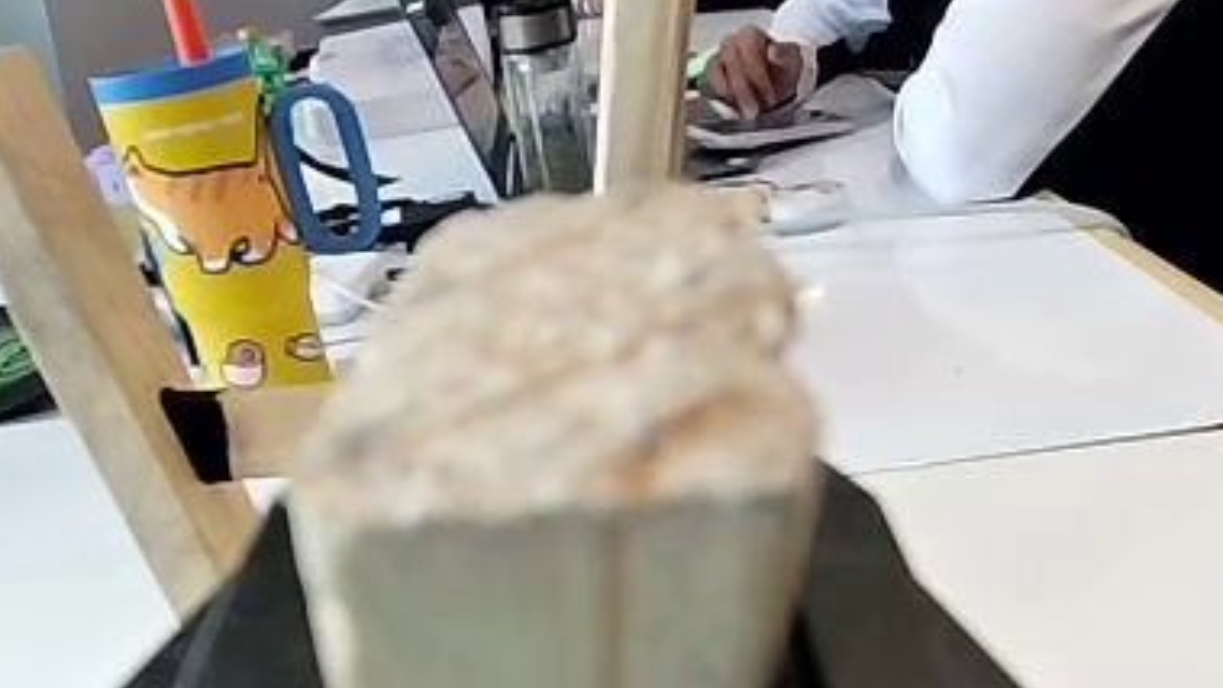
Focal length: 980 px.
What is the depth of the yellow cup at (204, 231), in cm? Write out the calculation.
Physical size ≈ 7.4 cm
Endpoints: (158, 245), (288, 206)
Size in the image = √((288 − 158)² + (245 − 206)²) = 136 px
Depth = focal length × physical size / size in the image = 980 × 7.4 / 136 = 53.3 cm
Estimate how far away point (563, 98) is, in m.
0.793
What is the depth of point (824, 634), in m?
0.065
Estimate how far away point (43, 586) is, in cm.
47.4
